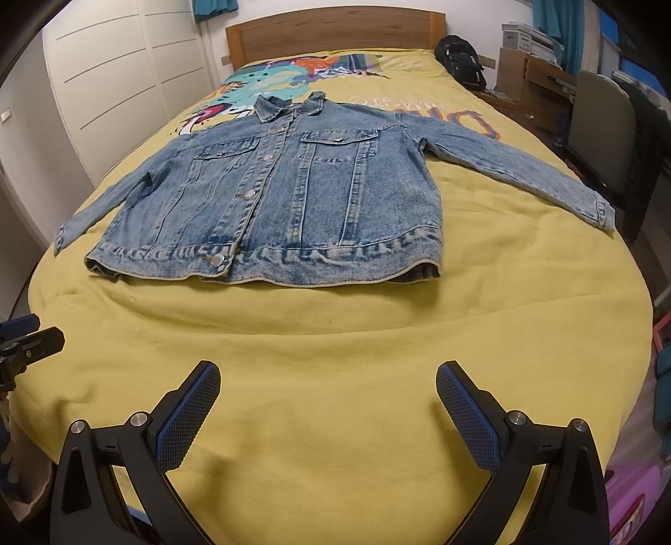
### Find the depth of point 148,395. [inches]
Approximately 7.0 in

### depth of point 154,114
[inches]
Approximately 40.6 in

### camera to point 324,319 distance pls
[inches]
Approximately 8.9 in

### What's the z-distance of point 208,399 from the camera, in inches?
Approximately 3.8 in

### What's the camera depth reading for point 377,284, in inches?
Approximately 9.3 in

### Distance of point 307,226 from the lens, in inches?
Approximately 10.9 in

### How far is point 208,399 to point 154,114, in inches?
Approximately 69.6 in

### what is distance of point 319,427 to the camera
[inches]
Approximately 6.3 in

